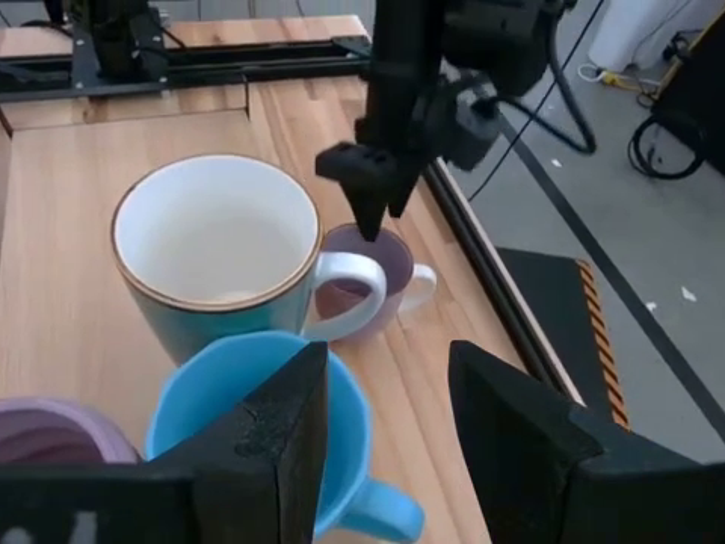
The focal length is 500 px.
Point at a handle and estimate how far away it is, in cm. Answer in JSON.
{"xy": [384, 514], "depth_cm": 19.7}
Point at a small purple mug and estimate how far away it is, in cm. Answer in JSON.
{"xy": [340, 293], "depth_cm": 41.2}
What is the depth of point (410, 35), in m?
0.353
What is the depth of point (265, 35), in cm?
81.3
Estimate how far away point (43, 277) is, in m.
0.334
